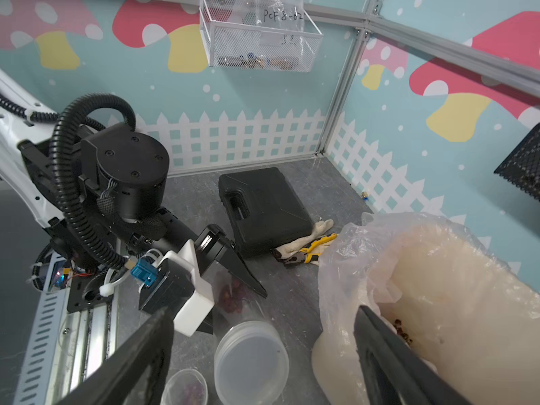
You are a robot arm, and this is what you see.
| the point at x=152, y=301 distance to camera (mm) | 156 |
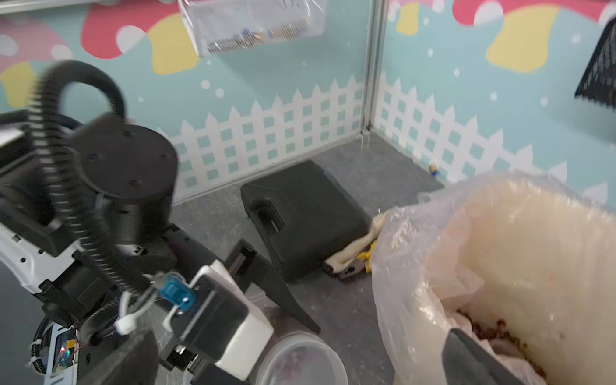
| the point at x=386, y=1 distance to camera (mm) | 719 |
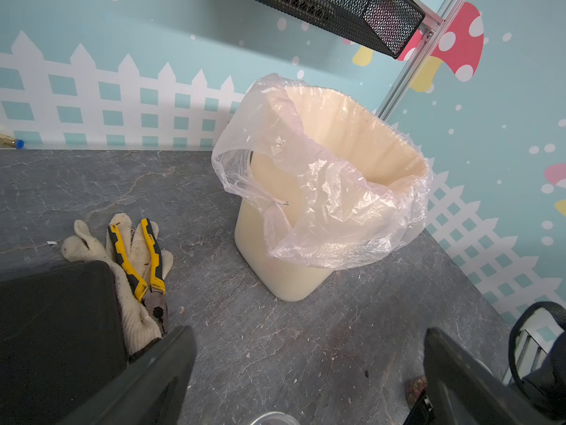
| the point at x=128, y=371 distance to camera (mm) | 74 |
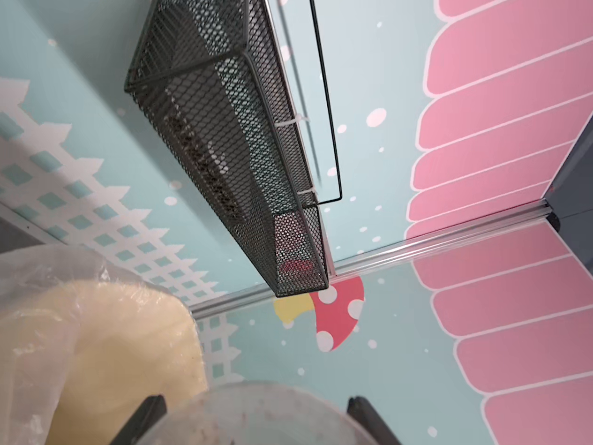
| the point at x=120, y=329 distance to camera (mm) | 268 |
